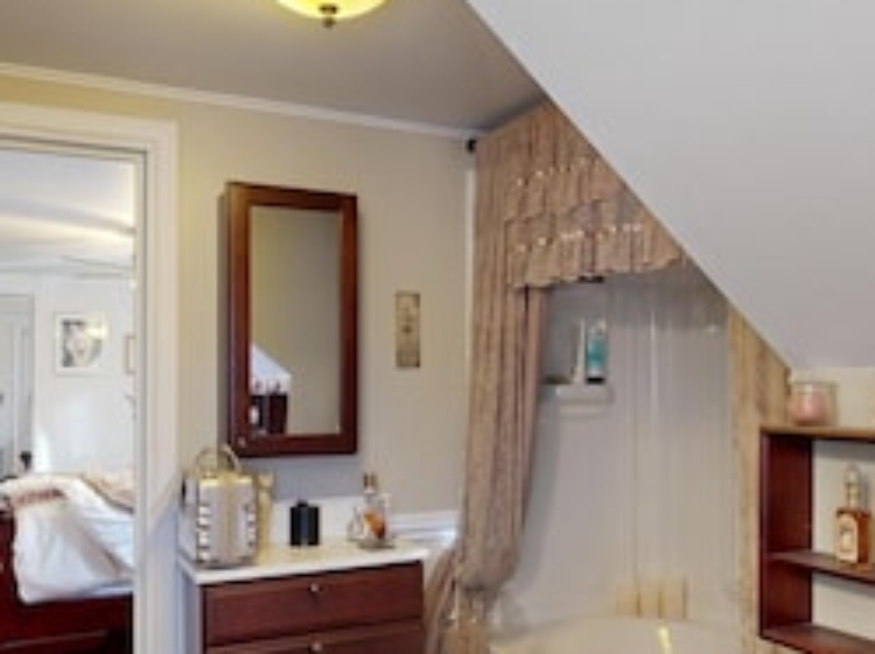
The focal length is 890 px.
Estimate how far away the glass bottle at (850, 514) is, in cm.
149.7
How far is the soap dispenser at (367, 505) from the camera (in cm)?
274.4
